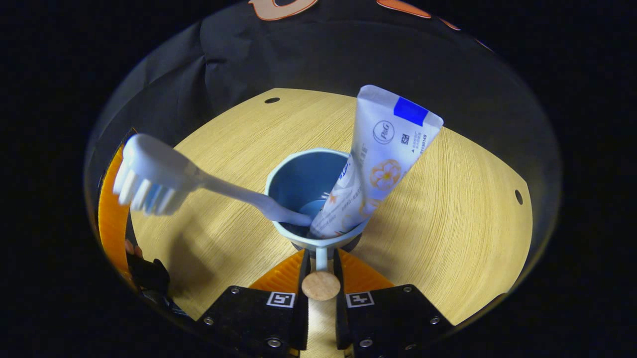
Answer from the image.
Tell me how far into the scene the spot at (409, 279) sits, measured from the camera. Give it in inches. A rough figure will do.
6 in
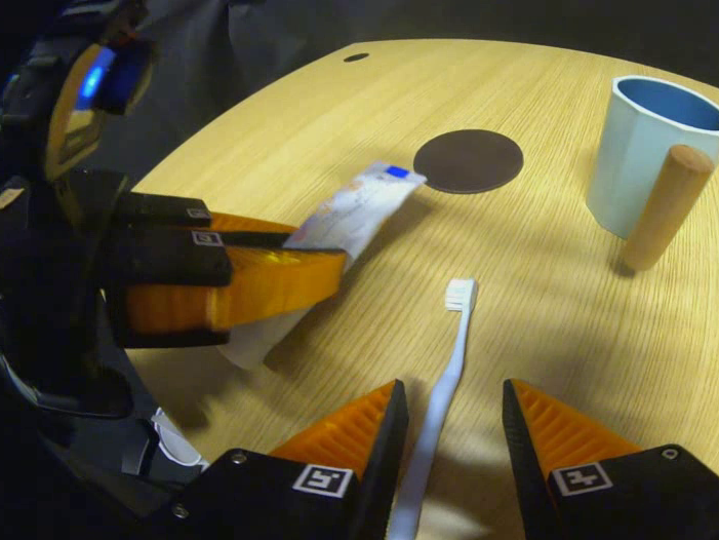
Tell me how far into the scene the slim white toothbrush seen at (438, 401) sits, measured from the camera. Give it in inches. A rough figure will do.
6 in
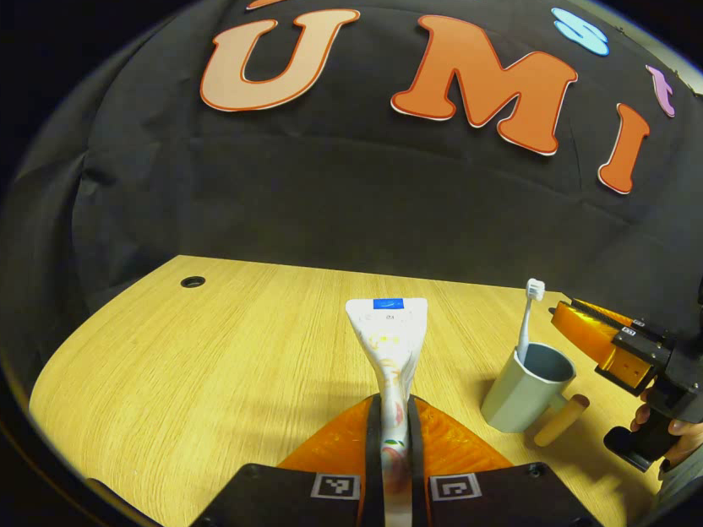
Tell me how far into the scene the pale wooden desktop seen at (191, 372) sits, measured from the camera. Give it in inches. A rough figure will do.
13 in
